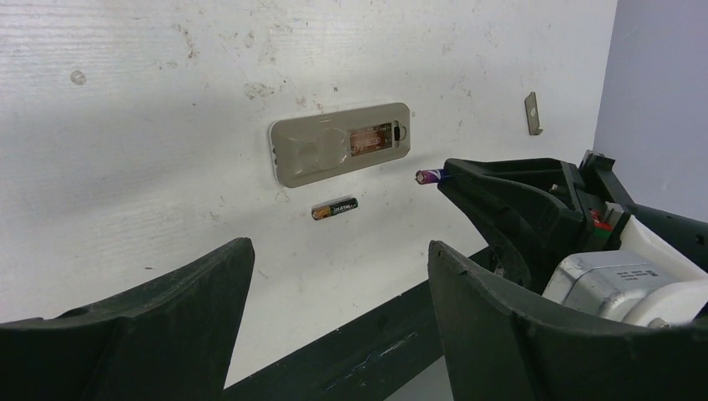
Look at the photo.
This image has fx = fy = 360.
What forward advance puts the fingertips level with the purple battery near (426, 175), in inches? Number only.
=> 4.1
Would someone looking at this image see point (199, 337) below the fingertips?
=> yes
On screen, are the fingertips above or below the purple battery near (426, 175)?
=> below
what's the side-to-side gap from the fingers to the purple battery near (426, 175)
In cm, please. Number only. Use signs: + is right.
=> +5.8
